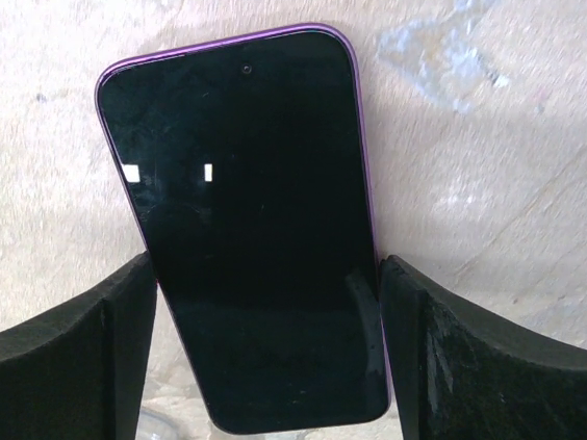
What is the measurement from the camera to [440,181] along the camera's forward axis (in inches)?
5.46

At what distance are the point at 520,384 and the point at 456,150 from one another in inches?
3.27

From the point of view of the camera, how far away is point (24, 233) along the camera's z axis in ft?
0.516

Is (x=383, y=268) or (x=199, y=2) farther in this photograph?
(x=383, y=268)

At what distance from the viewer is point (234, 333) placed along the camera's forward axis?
6.12 inches

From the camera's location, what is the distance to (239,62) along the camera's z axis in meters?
0.117

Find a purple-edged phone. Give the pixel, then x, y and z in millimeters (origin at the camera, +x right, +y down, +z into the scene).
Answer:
(241,201), at (-15, -6, 134)

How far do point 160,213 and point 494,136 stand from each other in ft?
0.330

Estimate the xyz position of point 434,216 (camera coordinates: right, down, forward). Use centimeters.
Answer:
(4.4, -0.1, 14.4)

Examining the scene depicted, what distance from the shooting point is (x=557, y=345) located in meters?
0.077

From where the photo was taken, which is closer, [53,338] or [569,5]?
[53,338]

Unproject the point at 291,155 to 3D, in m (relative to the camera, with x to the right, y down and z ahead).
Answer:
(-0.001, -0.018, 0.128)

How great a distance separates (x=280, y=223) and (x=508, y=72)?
2.97 inches

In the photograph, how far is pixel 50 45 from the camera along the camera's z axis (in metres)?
0.128

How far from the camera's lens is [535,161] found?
0.440 ft

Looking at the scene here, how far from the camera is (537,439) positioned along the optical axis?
6.4 centimetres

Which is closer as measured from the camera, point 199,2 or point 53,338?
point 53,338

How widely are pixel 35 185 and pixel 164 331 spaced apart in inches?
2.79
